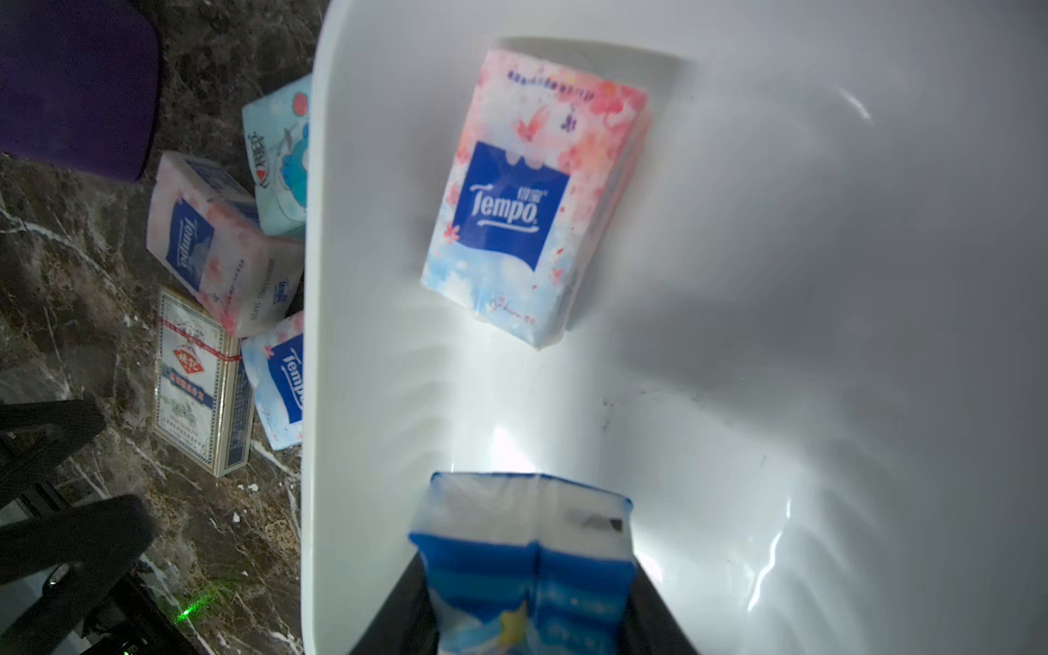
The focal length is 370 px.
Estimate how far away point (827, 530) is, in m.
0.12
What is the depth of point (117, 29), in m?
0.19
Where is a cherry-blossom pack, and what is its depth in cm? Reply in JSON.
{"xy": [527, 198], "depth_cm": 10.9}
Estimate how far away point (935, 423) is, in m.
0.11
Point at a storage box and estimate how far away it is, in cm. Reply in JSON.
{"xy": [795, 340], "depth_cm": 11.9}
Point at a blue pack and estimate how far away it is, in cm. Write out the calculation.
Position in the image: (527, 534)
Opposite edges: (422, 563), (636, 563)
Span in pixels = 636 - 422 = 214 px
Physical span ≈ 3.9 cm
Depth = focal length · physical span / span in pixels = 370 · 3.9 / 214 = 6.7 cm
